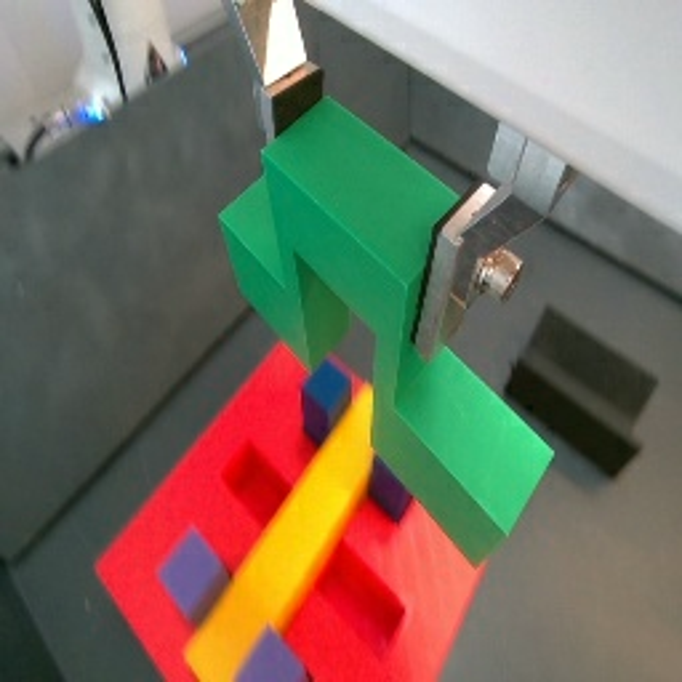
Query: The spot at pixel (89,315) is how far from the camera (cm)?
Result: 39.7 cm
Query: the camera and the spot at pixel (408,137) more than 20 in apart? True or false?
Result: True
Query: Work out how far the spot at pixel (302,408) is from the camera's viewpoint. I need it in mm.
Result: 344 mm
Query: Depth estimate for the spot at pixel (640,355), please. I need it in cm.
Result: 47.2 cm
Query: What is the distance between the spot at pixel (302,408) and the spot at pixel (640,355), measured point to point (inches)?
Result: 15.7 in
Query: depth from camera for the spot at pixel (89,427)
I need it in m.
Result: 0.399 m
